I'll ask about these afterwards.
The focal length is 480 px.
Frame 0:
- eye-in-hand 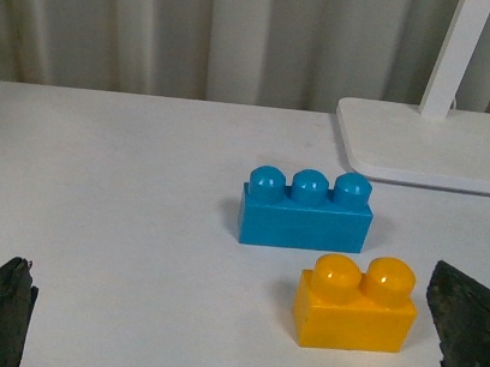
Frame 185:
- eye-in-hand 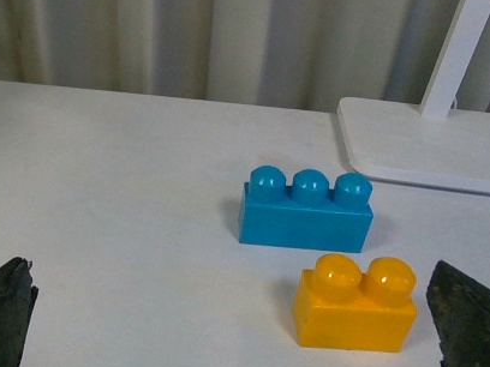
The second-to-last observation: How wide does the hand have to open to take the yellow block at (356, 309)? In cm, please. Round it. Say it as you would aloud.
Seven centimetres.

